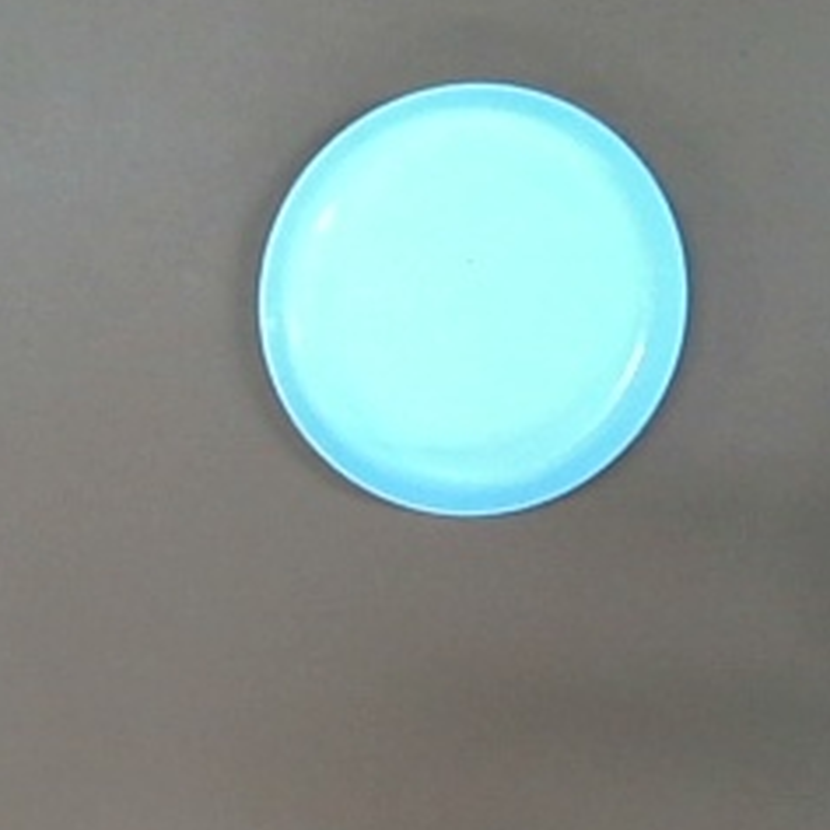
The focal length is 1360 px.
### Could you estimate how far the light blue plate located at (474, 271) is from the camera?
Approx. 60.1 cm.

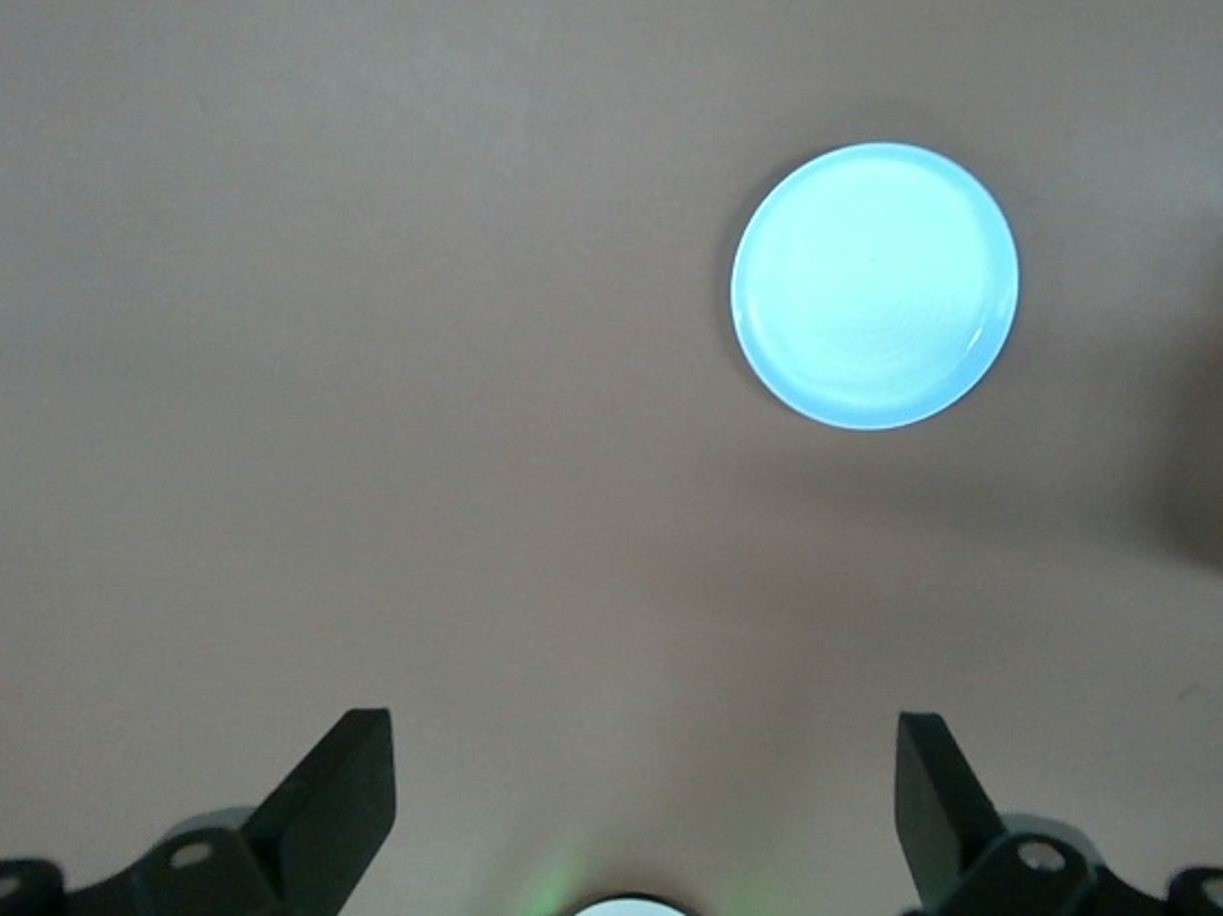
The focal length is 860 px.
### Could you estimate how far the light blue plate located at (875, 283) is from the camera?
Approx. 57.0 cm.

